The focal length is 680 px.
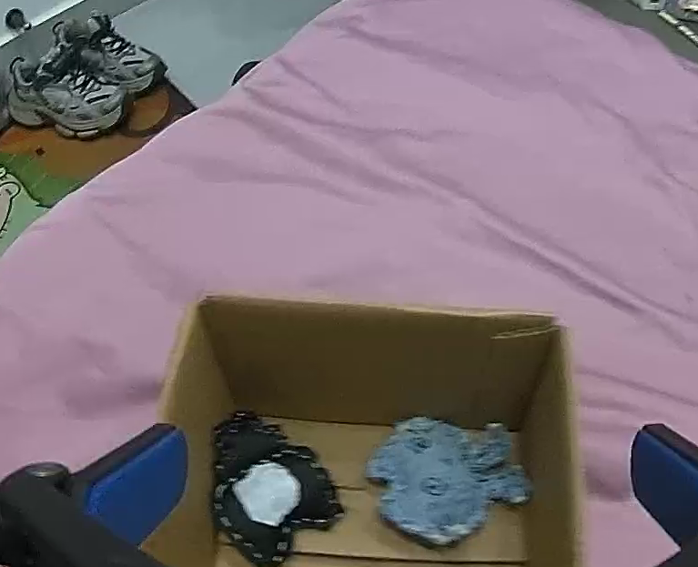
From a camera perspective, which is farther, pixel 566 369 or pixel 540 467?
pixel 540 467

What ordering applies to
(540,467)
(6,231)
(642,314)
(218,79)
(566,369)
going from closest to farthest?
(566,369), (540,467), (642,314), (6,231), (218,79)

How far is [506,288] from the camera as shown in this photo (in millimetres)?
390

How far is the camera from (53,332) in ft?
1.195

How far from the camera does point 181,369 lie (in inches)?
10.23

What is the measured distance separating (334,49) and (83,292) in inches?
11.23

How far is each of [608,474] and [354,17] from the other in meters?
0.431

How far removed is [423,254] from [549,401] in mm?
158

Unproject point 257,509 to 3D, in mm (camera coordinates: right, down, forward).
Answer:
(-42, 99, 286)

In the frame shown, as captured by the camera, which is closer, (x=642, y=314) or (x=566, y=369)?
(x=566, y=369)

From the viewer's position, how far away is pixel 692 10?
2.176 ft

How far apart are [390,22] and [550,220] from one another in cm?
24.6

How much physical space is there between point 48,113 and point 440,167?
2.984 ft

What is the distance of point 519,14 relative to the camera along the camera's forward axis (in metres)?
0.571

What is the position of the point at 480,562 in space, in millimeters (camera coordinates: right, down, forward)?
(58, 128, 287)

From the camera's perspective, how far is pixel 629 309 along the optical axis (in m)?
0.382

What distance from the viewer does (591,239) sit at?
0.415 m

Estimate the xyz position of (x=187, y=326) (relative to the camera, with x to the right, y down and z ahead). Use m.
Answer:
(-0.065, 0.017, 0.268)

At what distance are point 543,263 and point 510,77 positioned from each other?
0.186 metres

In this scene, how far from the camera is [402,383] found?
0.301 m

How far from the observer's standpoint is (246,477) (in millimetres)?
293

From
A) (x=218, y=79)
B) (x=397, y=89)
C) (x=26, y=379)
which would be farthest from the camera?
(x=218, y=79)

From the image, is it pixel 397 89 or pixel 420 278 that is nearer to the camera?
pixel 420 278
